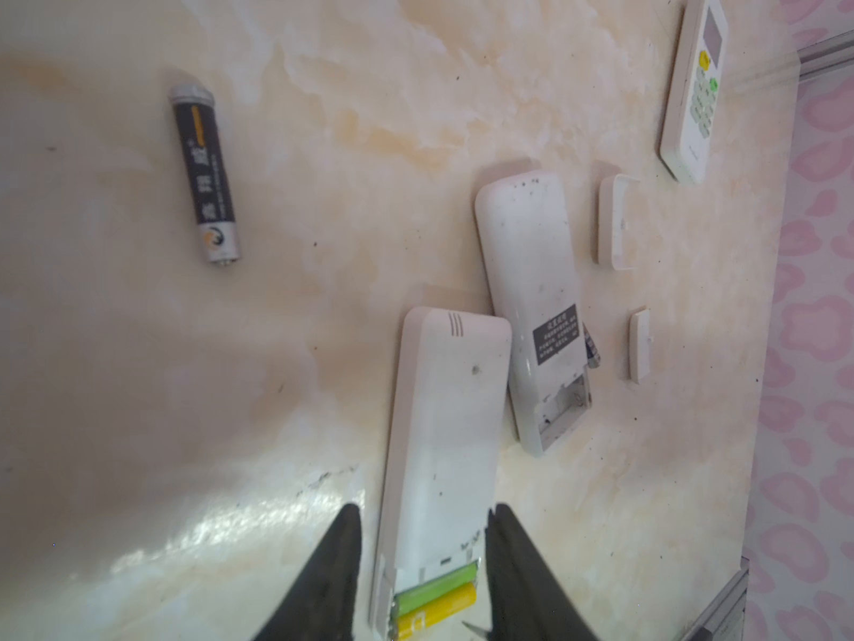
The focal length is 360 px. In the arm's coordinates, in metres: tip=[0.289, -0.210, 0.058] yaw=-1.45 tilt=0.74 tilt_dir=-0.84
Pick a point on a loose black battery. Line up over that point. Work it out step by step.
Loose black battery: at (206, 172)
Spot straight below the gripper: (337, 458)
Gap right in the picture ≈ -0.041 m
Gap up in the picture ≈ 0.088 m
Picture right, in the arm's axes = (cos(yaw), sin(yaw)) = (cos(-1.45), sin(-1.45)) = (0.121, -0.993)
Picture up, in the arm's axes = (-sin(yaw), cos(yaw)) = (0.993, 0.121)
Move = gap right × picture right + gap up × picture up = -0.041 × (0.121, -0.993) + 0.088 × (0.993, 0.121) = (0.082, 0.051) m
Target = tip + move = (0.289, -0.210) + (0.082, 0.051) = (0.371, -0.159) m
Length of the move = √(0.082² + 0.051²) = 0.097 m
Lined up before moving (within 0.02 m)? 0.097 ≥ 0.02, so no
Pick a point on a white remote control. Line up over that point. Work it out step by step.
White remote control: at (446, 423)
Spot straight below the gripper: (337, 458)
Gap right in the picture ≈ 0.037 m
Gap up in the picture ≈ 0.010 m
Picture right, in the arm's axes = (cos(yaw), sin(yaw)) = (cos(-1.45), sin(-1.45)) = (0.121, -0.993)
Picture up, in the arm's axes = (-sin(yaw), cos(yaw)) = (0.993, 0.121)
Move = gap right × picture right + gap up × picture up = 0.037 × (0.121, -0.993) + 0.010 × (0.993, 0.121) = (0.014, -0.036) m
Target = tip + move = (0.289, -0.210) + (0.014, -0.036) = (0.303, -0.246) m
Length of the move = √(0.014² + (-0.036)²) = 0.039 m
Lined up before moving (within 0.02 m)? 0.039 ≥ 0.02, so no
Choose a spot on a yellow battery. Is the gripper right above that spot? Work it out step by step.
Yellow battery: at (441, 607)
Spot straight below the gripper: (337, 458)
Gap right in the picture ≈ 0.039 m
Gap up in the picture ≈ -0.067 m
Picture right, in the arm's axes = (cos(yaw), sin(yaw)) = (cos(-1.45), sin(-1.45)) = (0.121, -0.993)
Picture up, in the arm's axes = (-sin(yaw), cos(yaw)) = (0.993, 0.121)
Move = gap right × picture right + gap up × picture up = 0.039 × (0.121, -0.993) + (-0.067) × (0.993, 0.121) = (-0.062, -0.047) m
Target = tip + move = (0.289, -0.210) + (-0.062, -0.047) = (0.227, -0.257) m
Length of the move = √((-0.062)² + (-0.047)²) = 0.078 m
Lined up (within 0.02 m)? 0.078 ≥ 0.02, so no
